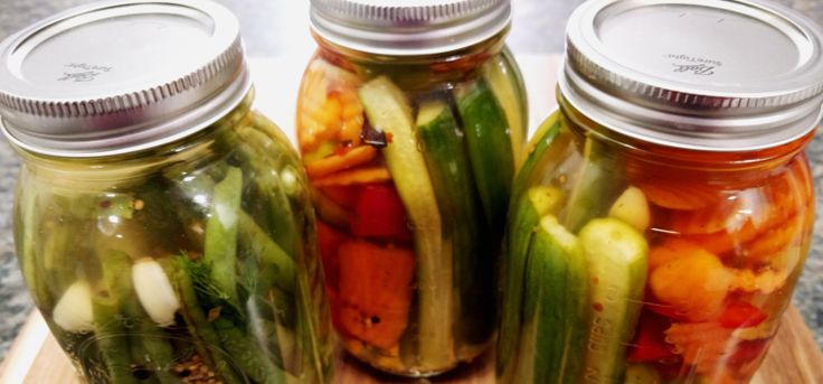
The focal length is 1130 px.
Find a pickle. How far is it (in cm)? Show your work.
Location: (462, 219)
Endpoints: (435, 101), (484, 340)
Span in the image = sqrt((484 - 435)^2 + (340 - 101)^2) = 244 px
Actual span ≈ 10.4 cm
Depth = focal length * actual span / span in the image = 1130 * 10.4 / 244 = 48.2 cm
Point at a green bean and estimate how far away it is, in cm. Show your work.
Location: (224, 232)
Endpoints: (229, 299), (230, 168)
Span in the image = sqrt((230 - 229)^2 + (299 - 168)^2) = 131 px
Actual span ≈ 4.9 cm
Depth = focal length * actual span / span in the image = 1130 * 4.9 / 131 = 42.3 cm
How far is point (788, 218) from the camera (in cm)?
42.2
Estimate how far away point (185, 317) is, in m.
0.423
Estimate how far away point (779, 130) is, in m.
0.393
